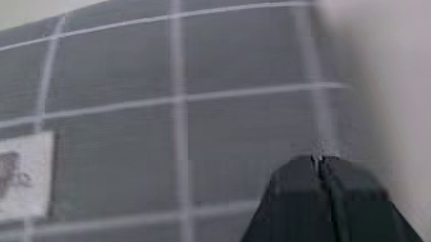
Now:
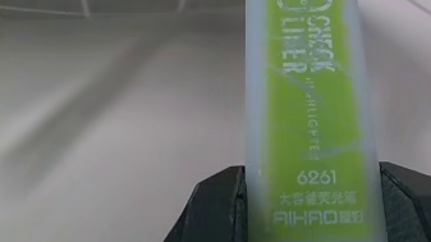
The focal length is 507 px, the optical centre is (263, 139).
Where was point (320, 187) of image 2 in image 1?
moved
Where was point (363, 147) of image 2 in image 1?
moved
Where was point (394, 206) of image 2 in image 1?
on the gripper
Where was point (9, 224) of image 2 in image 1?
out of view
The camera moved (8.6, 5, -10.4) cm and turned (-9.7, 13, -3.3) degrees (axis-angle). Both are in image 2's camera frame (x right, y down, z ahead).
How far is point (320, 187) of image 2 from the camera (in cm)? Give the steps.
Match in image 1: it moved, so can't triangulate
Depth by eye ≈ 8.8 cm
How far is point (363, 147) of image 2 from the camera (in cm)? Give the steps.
Match in image 1: it moved, so can't triangulate
Depth by eye ≈ 9.1 cm
